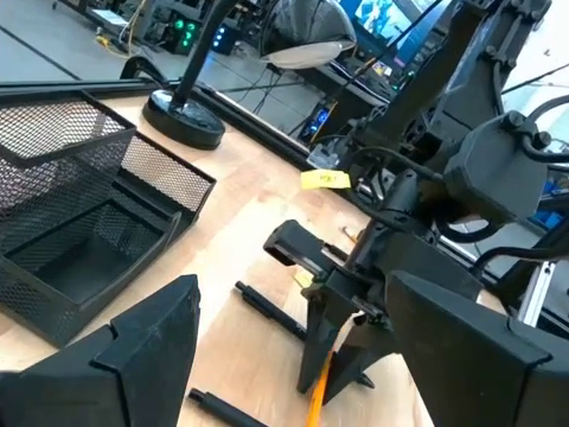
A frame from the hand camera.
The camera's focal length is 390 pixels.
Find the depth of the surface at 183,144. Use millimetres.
545 millimetres
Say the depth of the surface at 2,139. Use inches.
8.5 inches
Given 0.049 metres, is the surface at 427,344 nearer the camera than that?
nope
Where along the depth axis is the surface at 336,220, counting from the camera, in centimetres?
62.5 centimetres
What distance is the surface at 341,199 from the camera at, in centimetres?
72.1 centimetres
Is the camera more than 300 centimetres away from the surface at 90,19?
yep
